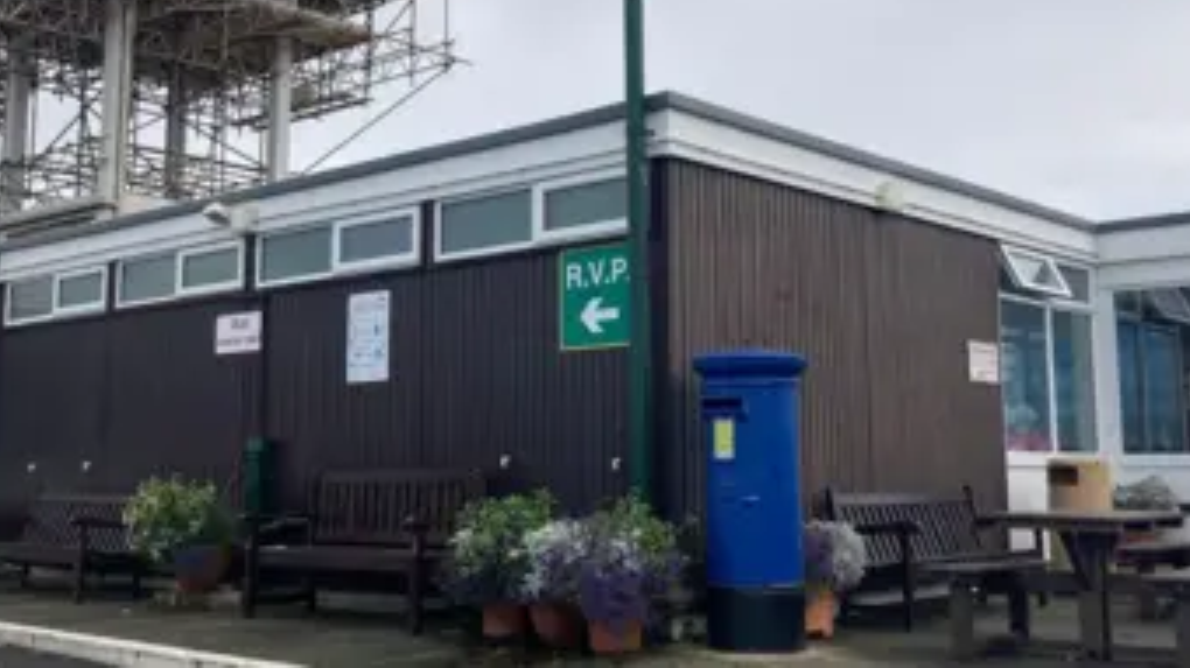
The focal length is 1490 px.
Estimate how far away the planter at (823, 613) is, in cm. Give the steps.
Opposite edges: (825, 587), (818, 639)
Real size ≈ 32.0 cm
Apparent size = √((825 - 818)² + (639 - 587)²) = 52 px
Distance from the camera = focal length · real size / apparent size = 1490 · 32.0 / 52 = 916.9 cm
